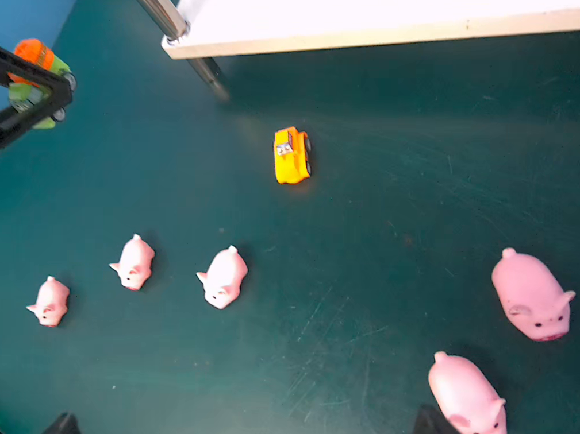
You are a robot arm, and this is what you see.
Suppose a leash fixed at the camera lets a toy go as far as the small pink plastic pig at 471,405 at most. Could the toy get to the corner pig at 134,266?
no

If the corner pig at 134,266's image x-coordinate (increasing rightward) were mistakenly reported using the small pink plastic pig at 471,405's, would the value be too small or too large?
too large

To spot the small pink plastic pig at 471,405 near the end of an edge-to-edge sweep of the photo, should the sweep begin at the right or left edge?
left

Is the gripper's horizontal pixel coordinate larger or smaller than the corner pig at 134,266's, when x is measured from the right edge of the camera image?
smaller

